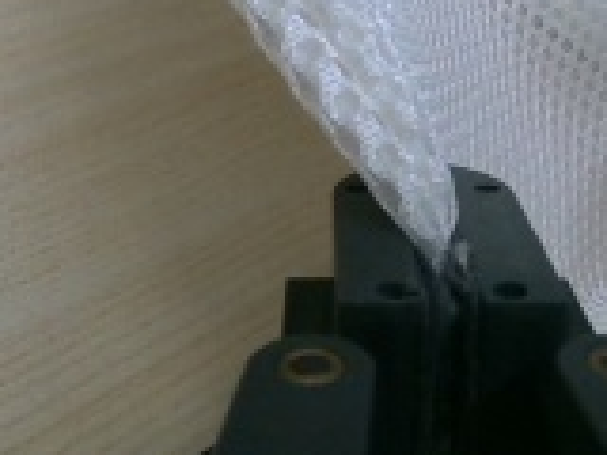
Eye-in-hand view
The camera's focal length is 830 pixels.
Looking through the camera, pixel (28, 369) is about 119 millimeters away.
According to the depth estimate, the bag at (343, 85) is 92 millimeters from the camera.
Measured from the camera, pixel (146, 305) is 129 millimeters away.
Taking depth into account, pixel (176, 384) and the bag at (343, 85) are 59 millimeters apart.
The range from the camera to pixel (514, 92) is 166 millimeters.
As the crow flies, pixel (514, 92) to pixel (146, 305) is 86 millimeters.
